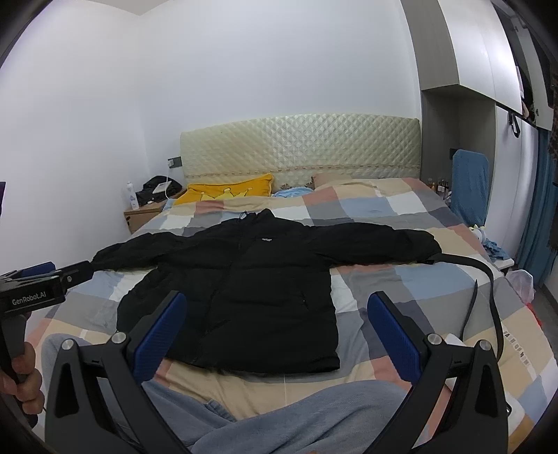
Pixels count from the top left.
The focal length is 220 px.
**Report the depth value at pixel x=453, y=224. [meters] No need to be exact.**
0.77

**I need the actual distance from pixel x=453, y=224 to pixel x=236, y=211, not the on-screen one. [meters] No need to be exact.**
1.13

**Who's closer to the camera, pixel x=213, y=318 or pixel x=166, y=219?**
pixel x=213, y=318

